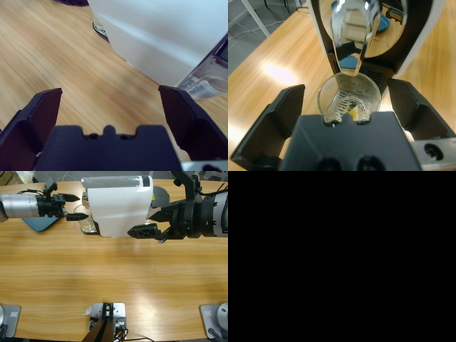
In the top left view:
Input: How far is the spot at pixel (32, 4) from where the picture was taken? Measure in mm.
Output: about 459 mm
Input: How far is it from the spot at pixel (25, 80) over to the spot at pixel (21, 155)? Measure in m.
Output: about 0.386 m
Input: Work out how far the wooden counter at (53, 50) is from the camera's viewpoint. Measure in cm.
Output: about 38.9 cm
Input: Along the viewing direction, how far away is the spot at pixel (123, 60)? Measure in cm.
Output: about 33.4 cm
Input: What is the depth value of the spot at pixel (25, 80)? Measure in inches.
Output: about 15.1 in
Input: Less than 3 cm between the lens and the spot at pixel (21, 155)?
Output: no
